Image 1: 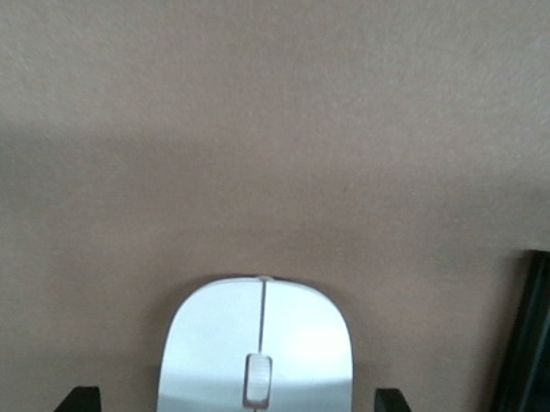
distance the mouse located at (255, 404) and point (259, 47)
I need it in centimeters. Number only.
10.3
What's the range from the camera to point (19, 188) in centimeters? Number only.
15.5
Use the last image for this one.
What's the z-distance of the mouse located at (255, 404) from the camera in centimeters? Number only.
14.7
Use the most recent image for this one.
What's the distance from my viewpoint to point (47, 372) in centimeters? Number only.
16.3
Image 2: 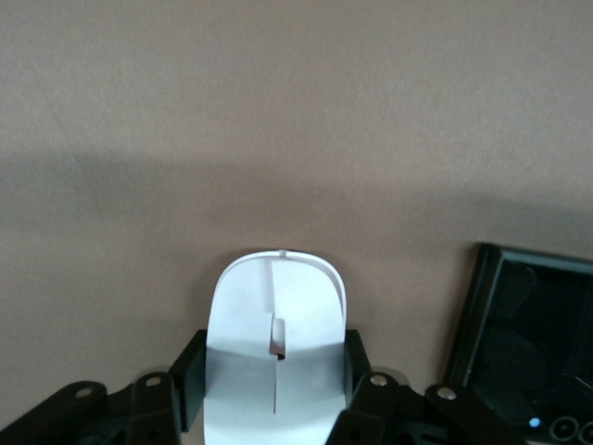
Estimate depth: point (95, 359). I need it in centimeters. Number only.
15.9
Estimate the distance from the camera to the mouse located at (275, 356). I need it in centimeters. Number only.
13.7
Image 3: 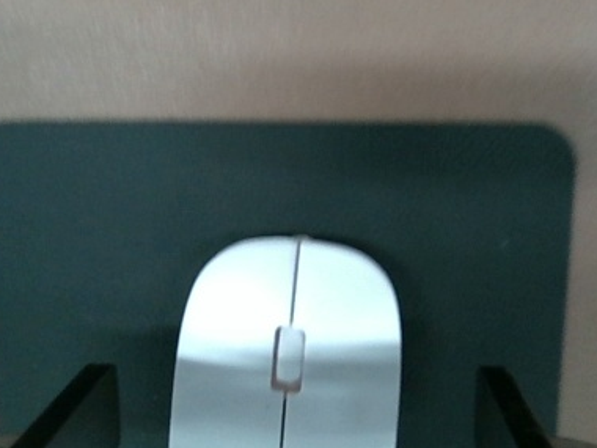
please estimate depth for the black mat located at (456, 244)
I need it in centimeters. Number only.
16.7
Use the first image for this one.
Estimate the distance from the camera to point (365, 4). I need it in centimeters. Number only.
15.2
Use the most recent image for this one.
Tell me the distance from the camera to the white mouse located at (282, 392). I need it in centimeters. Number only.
16.3
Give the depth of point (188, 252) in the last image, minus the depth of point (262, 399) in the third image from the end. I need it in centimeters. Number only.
2.5
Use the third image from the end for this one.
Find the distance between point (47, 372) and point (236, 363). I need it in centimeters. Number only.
6.5
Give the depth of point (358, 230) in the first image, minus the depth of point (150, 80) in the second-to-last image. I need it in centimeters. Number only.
2.1
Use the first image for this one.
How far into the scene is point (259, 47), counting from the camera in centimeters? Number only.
15.2
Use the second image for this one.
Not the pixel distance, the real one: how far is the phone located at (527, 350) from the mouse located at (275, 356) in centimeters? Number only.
11.0
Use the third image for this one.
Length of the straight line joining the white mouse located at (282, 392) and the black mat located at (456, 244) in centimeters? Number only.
6.1
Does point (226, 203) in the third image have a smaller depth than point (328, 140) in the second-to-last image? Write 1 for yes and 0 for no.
0
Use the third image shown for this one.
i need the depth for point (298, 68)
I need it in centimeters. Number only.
15.9
